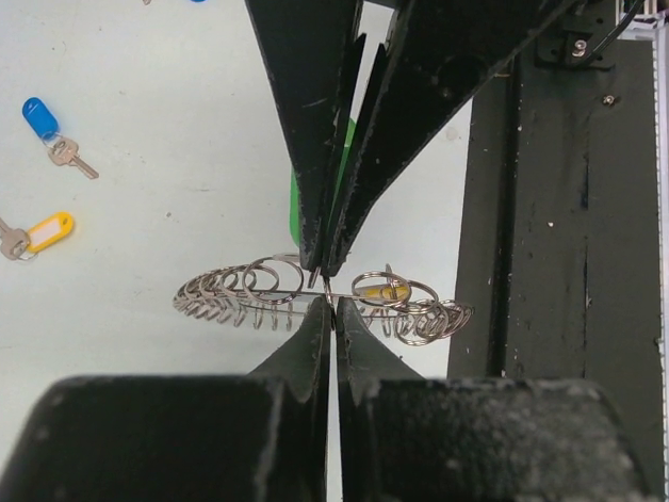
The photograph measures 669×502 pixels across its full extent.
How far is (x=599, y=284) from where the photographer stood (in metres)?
0.332

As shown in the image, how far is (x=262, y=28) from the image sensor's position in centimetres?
7.0

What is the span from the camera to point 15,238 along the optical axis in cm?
35.6

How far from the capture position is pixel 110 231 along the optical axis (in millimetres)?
357

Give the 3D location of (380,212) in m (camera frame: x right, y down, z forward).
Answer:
(0.040, -0.033, 0.358)

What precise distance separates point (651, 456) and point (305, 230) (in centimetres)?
34.1

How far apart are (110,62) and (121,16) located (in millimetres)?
53

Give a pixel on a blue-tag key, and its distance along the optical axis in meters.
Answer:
[43,120], 0.377 meters

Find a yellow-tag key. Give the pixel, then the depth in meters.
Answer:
(46,231), 0.353 meters

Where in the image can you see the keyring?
[241, 293]

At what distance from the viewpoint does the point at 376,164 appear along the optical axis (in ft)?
0.300

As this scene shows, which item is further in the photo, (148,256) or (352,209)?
(148,256)

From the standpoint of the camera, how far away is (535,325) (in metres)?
0.326

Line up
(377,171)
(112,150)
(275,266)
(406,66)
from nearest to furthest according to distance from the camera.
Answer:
1. (406,66)
2. (377,171)
3. (275,266)
4. (112,150)

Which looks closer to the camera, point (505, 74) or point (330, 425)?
point (330, 425)

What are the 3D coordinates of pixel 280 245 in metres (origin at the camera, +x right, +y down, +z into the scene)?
(-0.045, -0.004, 0.350)

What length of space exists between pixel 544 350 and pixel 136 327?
12.79 inches

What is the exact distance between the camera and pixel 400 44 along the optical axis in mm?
68

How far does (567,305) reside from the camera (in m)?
0.329

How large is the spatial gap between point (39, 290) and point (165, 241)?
110 mm

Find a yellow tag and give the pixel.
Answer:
[386,293]
